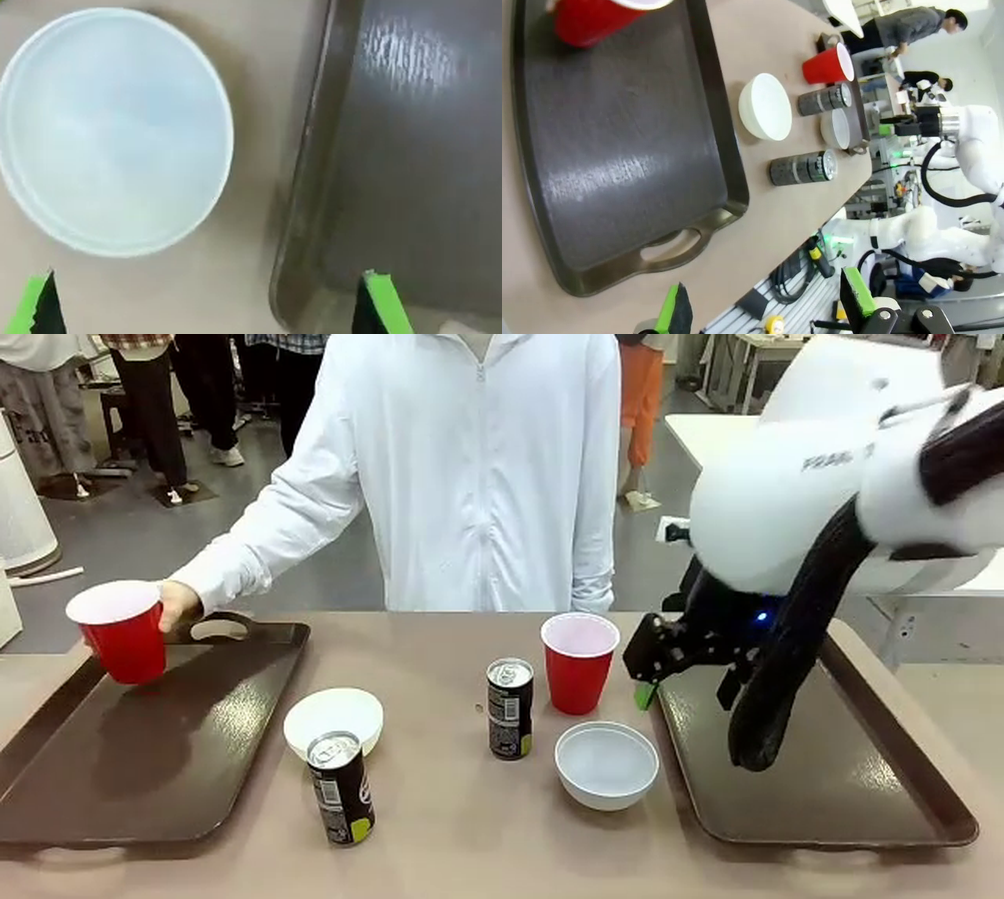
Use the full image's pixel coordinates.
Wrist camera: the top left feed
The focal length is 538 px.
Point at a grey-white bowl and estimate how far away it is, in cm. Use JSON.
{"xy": [113, 131], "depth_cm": 28.1}
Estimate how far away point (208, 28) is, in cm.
26.2
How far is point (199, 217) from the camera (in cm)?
22.9
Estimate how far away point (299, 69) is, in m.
0.26
